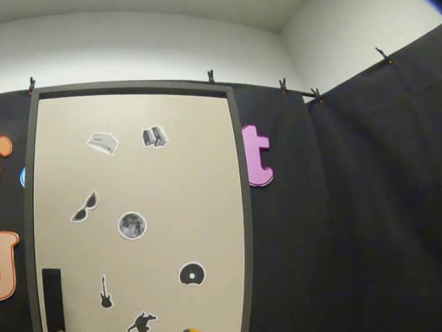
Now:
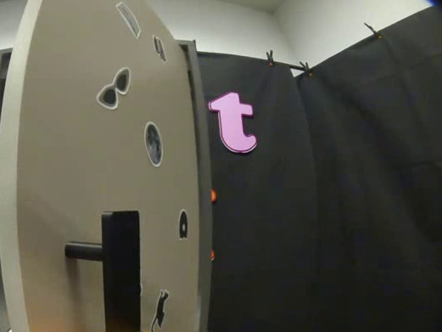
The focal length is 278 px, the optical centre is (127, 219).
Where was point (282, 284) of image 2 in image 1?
[298, 309]
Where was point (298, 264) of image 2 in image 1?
[312, 289]
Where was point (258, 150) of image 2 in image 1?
[275, 183]
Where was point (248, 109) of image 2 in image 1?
[265, 142]
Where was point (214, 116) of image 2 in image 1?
hidden
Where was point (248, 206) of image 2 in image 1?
[267, 238]
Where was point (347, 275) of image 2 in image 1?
[357, 296]
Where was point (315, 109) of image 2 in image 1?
[326, 138]
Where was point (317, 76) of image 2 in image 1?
[328, 103]
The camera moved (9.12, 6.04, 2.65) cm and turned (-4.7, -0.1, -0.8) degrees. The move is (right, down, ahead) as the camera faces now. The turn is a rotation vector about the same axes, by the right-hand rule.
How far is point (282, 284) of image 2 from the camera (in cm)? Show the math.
Same point in image 1: (298, 309)
Lens distortion: too large to triangulate
Depth: about 91.3 cm
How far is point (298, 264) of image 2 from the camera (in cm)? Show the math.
Same point in image 1: (312, 289)
Lens distortion: too large to triangulate
Depth: about 91.1 cm
